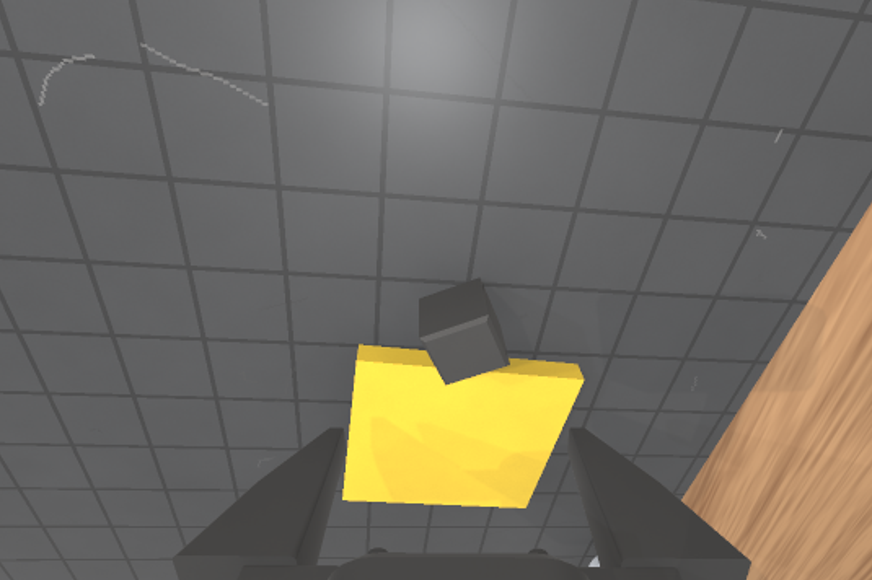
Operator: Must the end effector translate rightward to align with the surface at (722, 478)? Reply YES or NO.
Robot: YES
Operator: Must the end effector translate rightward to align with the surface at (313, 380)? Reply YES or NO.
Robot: NO
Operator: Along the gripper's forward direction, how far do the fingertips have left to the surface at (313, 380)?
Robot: 2.3 cm
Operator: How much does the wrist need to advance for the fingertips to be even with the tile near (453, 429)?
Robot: 2.3 cm
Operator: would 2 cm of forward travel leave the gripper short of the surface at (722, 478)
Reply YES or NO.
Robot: YES
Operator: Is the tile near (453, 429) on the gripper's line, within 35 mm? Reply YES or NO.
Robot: YES
